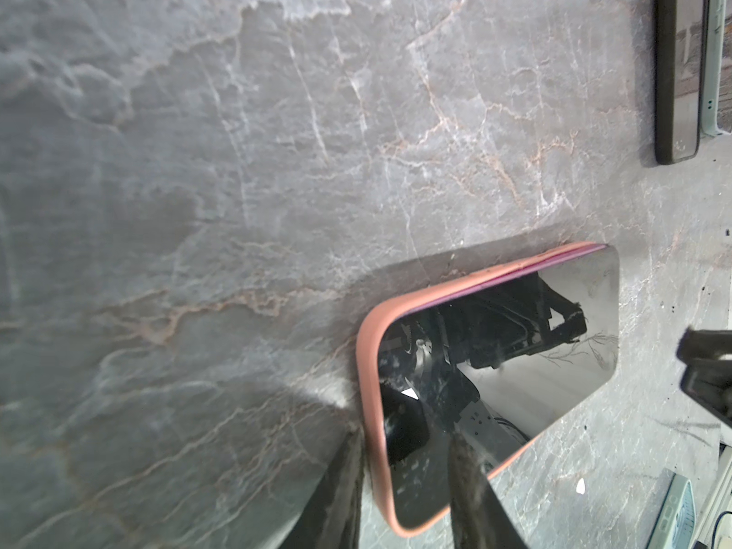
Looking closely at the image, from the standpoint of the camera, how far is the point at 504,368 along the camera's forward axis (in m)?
0.115

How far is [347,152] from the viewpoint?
0.299 feet

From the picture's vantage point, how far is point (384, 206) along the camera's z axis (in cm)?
9.8

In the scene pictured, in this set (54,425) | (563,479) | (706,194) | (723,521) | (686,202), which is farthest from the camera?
(723,521)

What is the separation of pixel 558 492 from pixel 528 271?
0.140 meters

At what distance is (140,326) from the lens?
0.073 meters

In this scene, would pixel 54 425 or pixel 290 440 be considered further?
pixel 290 440

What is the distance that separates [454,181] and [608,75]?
0.141 metres

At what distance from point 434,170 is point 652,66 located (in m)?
0.220

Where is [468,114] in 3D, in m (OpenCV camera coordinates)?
(0.039, -0.057, 0.112)

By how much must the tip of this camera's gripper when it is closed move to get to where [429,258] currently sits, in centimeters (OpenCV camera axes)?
(1.3, -5.5, 1.5)

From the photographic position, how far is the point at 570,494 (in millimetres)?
174

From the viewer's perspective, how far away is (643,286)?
8.21 inches

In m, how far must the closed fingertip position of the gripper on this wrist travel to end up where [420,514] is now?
0.027

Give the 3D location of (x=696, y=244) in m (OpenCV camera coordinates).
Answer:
(0.335, -0.028, 0.271)

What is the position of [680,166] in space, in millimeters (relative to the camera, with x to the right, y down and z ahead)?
(273, -88, 233)

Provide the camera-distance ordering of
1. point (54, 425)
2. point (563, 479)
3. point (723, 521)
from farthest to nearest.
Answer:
point (723, 521), point (563, 479), point (54, 425)

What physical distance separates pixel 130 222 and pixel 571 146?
0.596 feet

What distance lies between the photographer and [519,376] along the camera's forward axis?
0.121 meters

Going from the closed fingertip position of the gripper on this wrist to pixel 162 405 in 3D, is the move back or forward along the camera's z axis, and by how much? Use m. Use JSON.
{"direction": "back", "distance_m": 0.018}

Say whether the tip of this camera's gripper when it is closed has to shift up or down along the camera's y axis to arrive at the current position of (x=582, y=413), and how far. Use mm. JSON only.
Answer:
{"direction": "down", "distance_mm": 30}

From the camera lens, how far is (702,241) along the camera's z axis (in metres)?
0.282

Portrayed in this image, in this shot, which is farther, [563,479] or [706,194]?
[706,194]

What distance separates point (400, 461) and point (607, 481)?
0.692 ft

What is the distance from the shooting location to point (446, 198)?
4.35 inches

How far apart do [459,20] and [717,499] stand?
0.693 metres

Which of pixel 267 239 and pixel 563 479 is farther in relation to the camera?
pixel 563 479
